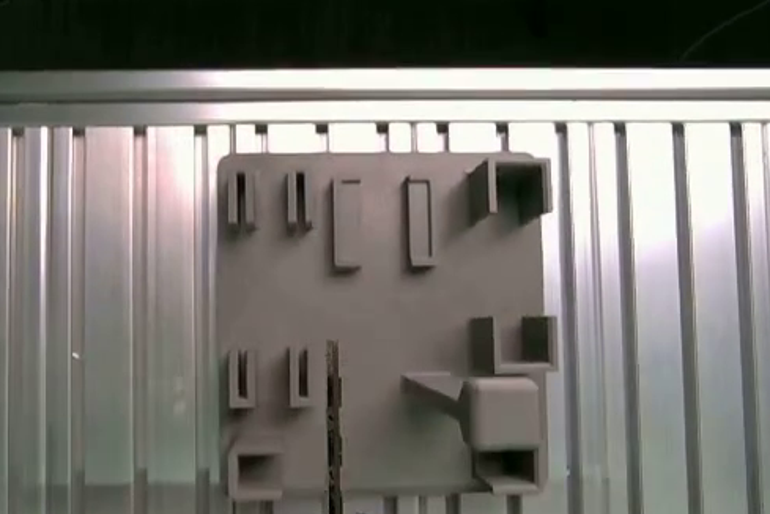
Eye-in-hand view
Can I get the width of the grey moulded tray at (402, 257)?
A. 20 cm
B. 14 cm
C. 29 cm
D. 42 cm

A

